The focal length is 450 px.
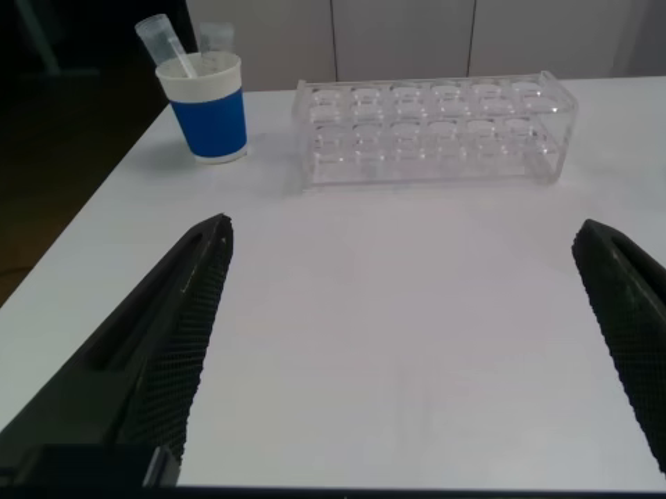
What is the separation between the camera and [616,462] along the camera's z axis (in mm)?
214

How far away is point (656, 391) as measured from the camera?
0.263ft

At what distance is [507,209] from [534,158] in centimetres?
6.4

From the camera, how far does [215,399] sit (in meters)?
0.262

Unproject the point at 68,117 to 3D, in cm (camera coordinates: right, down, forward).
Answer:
(-146.3, -73.7, 257.0)

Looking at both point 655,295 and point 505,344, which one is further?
point 505,344

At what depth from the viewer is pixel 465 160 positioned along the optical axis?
0.398 m

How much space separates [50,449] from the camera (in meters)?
0.063

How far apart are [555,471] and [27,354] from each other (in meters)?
0.321

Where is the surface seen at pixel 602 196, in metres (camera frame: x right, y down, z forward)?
(0.236, -0.047, 0.376)

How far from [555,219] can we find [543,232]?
22mm

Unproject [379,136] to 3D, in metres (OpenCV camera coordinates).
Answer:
(0.041, -0.098, 0.385)

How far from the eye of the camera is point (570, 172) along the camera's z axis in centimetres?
40.7

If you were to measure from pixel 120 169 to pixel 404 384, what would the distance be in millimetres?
374

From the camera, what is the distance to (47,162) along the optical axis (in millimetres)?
2190

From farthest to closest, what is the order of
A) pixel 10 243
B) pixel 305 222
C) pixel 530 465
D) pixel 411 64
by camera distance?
pixel 10 243 → pixel 411 64 → pixel 305 222 → pixel 530 465

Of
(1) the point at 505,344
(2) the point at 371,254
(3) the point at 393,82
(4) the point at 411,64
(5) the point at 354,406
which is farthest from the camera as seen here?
(4) the point at 411,64

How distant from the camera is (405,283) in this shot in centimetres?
31.7

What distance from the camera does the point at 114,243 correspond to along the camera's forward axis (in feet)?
1.246

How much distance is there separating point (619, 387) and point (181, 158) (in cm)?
43.8

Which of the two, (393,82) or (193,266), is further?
(393,82)

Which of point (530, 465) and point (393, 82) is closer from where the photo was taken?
point (530, 465)

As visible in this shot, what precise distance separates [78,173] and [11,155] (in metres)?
0.472
